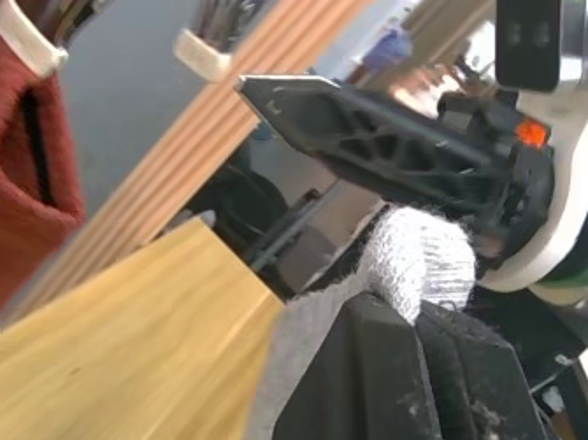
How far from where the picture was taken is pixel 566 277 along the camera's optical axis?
0.849 feet

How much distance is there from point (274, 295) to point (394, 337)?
1.779ft

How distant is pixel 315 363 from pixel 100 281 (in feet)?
1.479

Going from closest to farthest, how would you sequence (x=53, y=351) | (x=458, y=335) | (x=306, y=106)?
(x=458, y=335)
(x=306, y=106)
(x=53, y=351)

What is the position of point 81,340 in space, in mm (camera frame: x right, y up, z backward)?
(-134, -77, -443)

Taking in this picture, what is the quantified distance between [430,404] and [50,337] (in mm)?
402

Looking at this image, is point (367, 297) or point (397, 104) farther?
point (397, 104)

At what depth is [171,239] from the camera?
1.977ft

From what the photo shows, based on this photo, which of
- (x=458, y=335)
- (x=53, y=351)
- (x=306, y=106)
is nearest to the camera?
(x=458, y=335)

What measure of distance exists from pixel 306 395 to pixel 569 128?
192 millimetres

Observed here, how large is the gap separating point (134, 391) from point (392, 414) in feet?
1.289

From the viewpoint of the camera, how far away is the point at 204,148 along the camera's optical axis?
22.65 inches

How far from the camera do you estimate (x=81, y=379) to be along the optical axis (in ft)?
1.366

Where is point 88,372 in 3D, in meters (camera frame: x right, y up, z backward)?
(-0.124, -0.093, -0.423)

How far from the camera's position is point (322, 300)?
0.351 feet

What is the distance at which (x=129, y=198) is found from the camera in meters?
0.601

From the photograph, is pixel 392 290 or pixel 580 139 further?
pixel 580 139

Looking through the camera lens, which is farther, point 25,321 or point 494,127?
point 25,321

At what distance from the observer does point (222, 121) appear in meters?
0.565

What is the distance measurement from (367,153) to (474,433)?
6.11 inches

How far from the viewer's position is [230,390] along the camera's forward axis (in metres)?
0.480

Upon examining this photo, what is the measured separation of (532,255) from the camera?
236 millimetres

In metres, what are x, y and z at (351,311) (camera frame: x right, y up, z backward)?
(0.007, -0.011, -0.081)
